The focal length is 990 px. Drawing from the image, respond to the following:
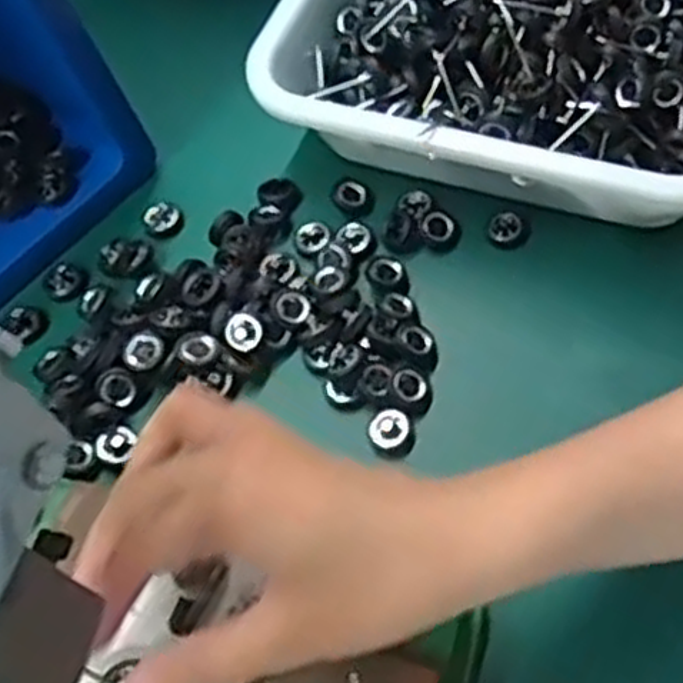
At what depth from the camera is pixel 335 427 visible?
457mm

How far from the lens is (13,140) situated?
54.3 cm

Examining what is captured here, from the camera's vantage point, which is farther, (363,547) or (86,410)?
(86,410)

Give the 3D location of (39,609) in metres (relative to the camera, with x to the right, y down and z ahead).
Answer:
(-0.071, 0.064, 0.258)

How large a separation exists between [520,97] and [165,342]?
200 millimetres

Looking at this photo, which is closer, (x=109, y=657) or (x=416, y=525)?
(x=416, y=525)

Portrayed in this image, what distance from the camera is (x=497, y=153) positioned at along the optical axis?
0.432 meters

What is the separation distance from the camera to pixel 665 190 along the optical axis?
40.9 centimetres

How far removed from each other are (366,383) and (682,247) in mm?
169

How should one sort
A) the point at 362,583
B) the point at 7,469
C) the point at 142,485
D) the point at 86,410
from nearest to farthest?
the point at 7,469 → the point at 362,583 → the point at 142,485 → the point at 86,410

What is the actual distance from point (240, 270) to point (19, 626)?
25.7 cm

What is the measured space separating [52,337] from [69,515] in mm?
113

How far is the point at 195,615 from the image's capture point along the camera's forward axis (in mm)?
386

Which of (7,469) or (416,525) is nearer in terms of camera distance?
(7,469)

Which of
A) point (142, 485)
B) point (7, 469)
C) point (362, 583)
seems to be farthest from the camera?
point (142, 485)

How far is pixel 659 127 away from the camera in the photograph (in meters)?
0.463

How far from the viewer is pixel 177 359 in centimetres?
47.2

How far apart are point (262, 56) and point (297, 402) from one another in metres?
0.169

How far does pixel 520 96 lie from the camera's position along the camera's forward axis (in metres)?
0.454

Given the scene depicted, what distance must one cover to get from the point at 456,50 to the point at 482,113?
3.3cm

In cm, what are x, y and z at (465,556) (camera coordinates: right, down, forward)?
(3.9, 6.6, 31.0)

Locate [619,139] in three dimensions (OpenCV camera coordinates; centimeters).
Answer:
(13.2, -9.6, 45.4)

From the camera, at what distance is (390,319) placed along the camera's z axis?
46.4 cm
